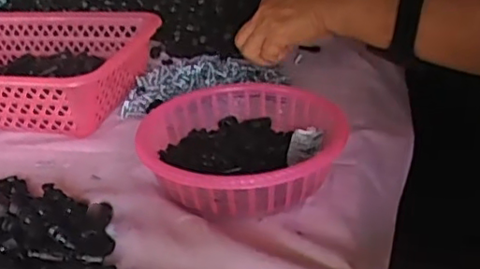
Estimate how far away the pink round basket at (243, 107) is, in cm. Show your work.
Endpoints: (135, 143), (346, 143)
True size ≈ 18.0 cm
Size in the image = 346 - 135 = 211 px
Focal length ≈ 610 px
Distance = focal length × true size / size in the image = 610 × 18.0 / 211 = 52.0 cm
